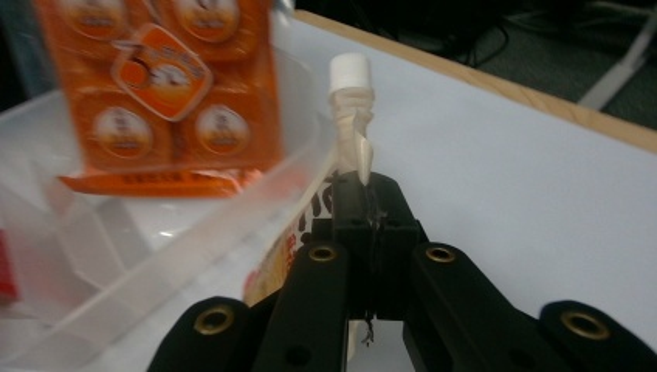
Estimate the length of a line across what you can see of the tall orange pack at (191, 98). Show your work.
Actual size: about 14.1 cm
Edge pixels: (67, 98), (276, 98)
Apparent size = 276 - 67 = 209 px
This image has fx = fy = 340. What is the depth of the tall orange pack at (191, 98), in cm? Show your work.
Distance from the camera = focal length * actual size / apparent size = 340 * 14.1 / 209 = 22.9 cm
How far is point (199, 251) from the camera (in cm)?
21.1
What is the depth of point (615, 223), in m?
0.220
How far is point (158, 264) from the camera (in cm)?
19.0
